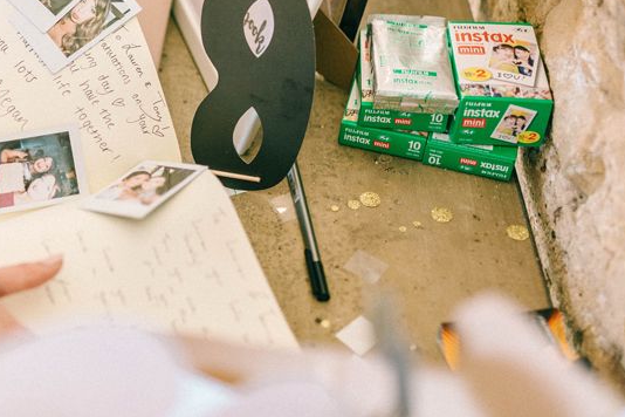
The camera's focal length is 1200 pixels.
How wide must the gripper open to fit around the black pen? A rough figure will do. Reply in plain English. A gripper closing on the black pen needs an opening of about 1 cm.
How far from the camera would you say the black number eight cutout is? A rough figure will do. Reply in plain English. Looking through the camera, the black number eight cutout is about 93 cm away.
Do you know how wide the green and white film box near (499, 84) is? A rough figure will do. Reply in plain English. The physical width of the green and white film box near (499, 84) comes out to 7 cm.
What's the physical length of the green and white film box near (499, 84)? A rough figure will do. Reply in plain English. At full length, the green and white film box near (499, 84) measures close to 10 cm.
